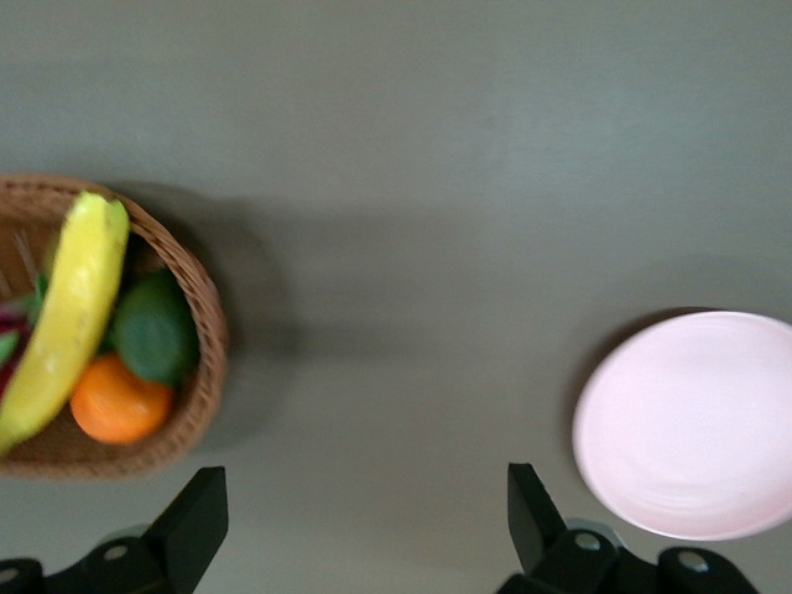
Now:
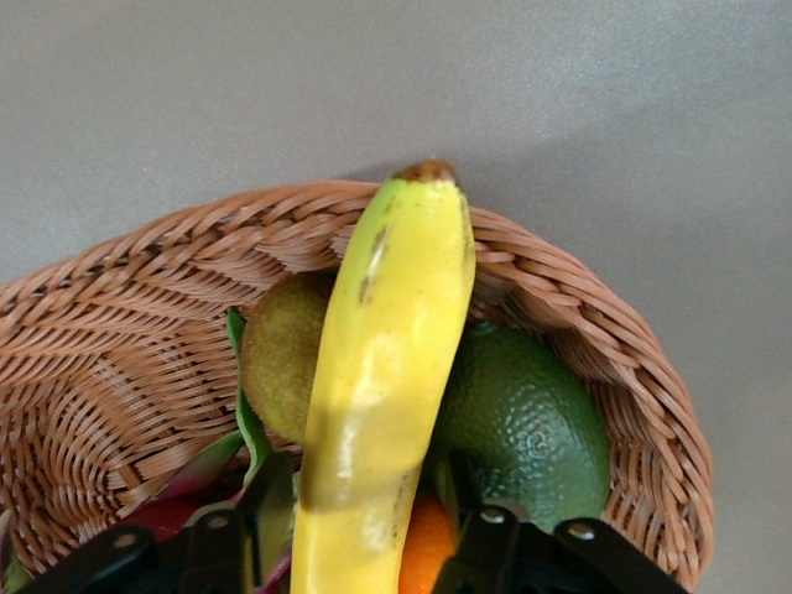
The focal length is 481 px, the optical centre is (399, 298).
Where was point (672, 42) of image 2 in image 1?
[293, 174]
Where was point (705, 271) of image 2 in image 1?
[295, 284]
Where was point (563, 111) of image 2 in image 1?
[243, 188]
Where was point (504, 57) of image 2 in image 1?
[221, 155]
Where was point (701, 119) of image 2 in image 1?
[301, 212]
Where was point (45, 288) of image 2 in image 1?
out of view
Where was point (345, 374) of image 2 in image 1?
[65, 259]
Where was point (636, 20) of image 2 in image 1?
[280, 159]
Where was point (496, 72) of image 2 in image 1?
[217, 160]
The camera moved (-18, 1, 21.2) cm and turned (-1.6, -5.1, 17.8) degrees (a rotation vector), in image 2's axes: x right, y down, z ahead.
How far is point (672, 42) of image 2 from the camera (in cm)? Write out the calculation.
Same point in image 1: (293, 174)
Lens distortion: small
Without the rotation = (293, 174) rotated by (1.6, 5.1, -17.8) degrees = (302, 194)
Parallax in x = 302 - 672 = -370 px
Pixels from centre = 302 - 399 = -97 px
Depth = (focal length · move right - pixels from centre · move ahead) / parallax = (481 · (-18) - (-97) · 21.2) / (-370) = (-8658 - (-2056.4)) / (-370) = -6601.6 / (-370) = 17.8 cm
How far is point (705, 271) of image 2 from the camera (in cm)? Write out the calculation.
Same point in image 1: (295, 284)
Lens distortion: small
Without the rotation = (295, 284) rotated by (1.6, 5.1, -17.8) degrees = (337, 297)
Parallax in x = 337 - 705 = -368 px
Pixels from centre = 337 - 399 = -62 px
Depth = (focal length · move right - pixels from centre · move ahead) / parallax = (481 · (-18) - (-62) · 21.2) / (-368) = (-8658 - (-1314.4)) / (-368) = -7343.6 / (-368) = 20.0 cm
